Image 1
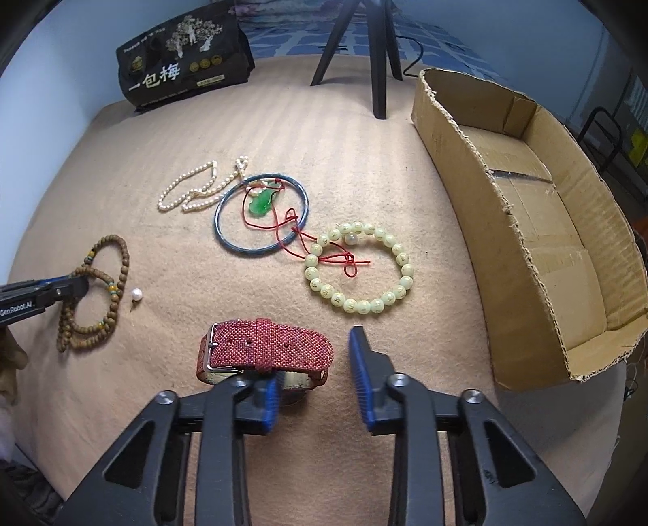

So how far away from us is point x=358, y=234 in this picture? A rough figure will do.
157 mm

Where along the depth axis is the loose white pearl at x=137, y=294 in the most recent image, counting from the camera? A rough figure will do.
145 mm

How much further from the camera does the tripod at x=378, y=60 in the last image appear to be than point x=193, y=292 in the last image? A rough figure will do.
37 mm

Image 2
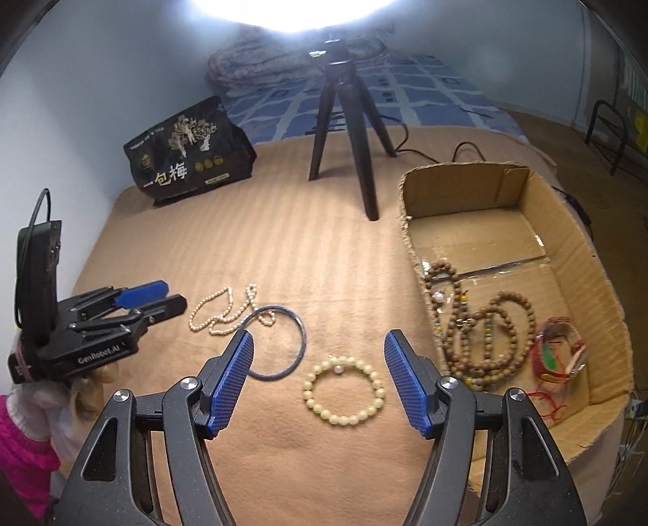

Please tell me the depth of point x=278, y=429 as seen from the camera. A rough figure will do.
171 mm

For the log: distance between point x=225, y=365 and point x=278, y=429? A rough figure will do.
127 mm

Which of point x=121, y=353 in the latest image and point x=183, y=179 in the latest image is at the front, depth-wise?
point x=121, y=353 in the latest image

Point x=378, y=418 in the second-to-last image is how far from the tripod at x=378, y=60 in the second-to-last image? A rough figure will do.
290 mm

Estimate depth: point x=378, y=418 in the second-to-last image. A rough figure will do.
66 mm

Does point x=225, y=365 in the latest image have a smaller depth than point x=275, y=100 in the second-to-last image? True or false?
true

